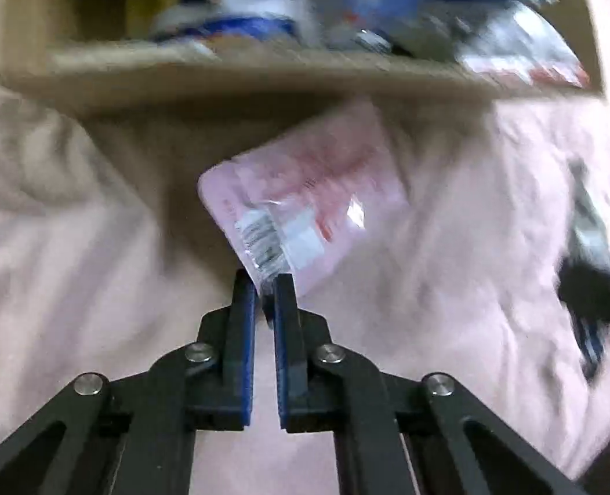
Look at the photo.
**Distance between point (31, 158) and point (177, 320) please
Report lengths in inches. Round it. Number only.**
3

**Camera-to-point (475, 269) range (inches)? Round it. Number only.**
8

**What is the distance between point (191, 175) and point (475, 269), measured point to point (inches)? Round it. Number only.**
6

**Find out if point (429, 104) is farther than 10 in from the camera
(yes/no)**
no

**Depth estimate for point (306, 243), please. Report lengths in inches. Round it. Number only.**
6

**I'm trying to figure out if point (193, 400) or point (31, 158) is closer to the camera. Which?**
point (193, 400)

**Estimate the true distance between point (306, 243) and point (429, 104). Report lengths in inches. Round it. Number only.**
5

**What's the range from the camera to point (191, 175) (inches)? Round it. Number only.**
5

